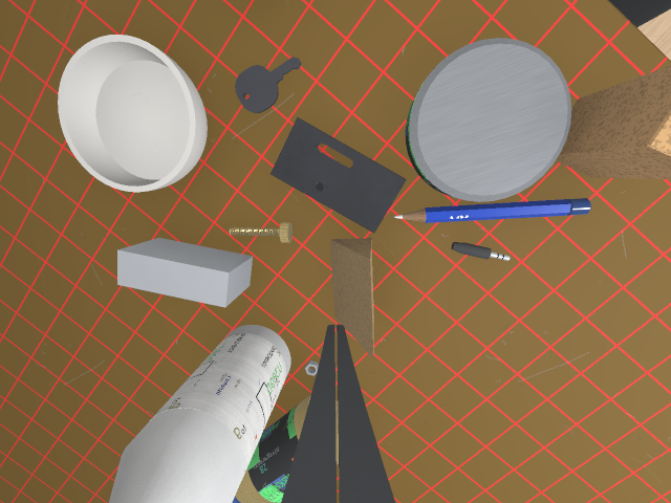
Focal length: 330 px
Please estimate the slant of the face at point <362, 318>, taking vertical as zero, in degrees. 27
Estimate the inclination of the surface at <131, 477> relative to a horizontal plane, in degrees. 63
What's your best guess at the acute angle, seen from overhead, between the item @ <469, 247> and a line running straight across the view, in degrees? 12
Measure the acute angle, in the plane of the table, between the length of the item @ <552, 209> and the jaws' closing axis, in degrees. 3
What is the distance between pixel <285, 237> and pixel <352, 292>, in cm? 6.1
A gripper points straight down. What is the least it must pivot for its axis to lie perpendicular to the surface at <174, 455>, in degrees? 63
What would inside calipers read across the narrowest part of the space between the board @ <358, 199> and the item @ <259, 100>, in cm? 2.1
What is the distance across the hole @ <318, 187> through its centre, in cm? 0.6
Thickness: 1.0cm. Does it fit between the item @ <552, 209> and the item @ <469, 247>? yes
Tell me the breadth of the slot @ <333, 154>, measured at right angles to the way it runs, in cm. 0.6
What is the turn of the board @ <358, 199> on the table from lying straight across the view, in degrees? 29
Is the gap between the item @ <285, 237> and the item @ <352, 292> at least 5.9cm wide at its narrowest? no
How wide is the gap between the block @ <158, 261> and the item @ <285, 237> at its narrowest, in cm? 1.5
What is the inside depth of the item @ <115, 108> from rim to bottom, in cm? 2.1
